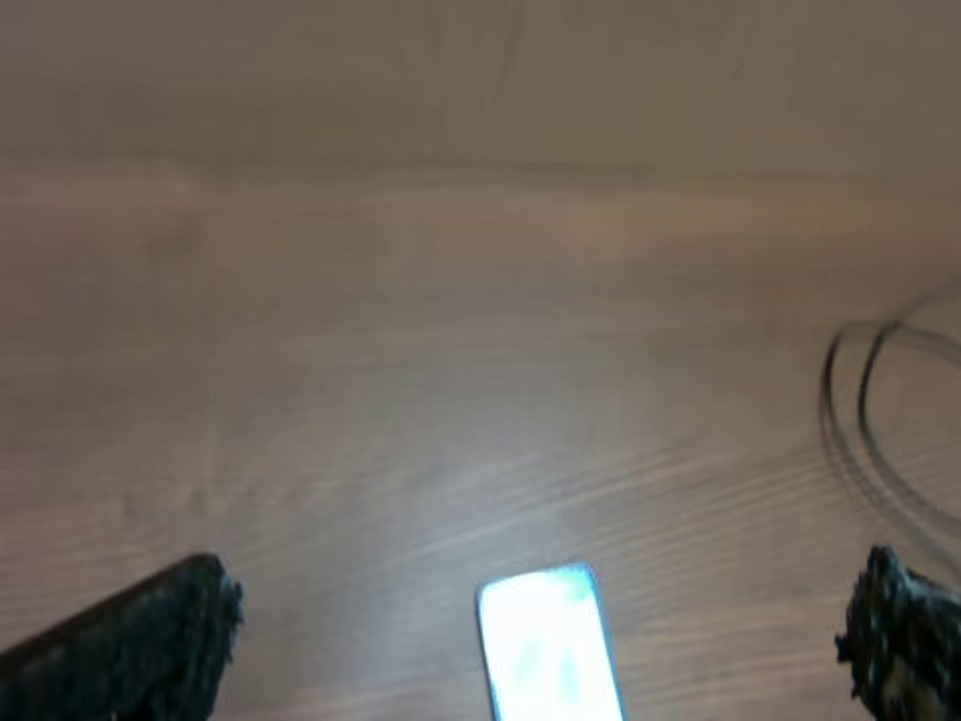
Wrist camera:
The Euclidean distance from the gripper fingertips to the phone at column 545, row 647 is 13 in.
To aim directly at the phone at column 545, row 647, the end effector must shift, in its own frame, down.
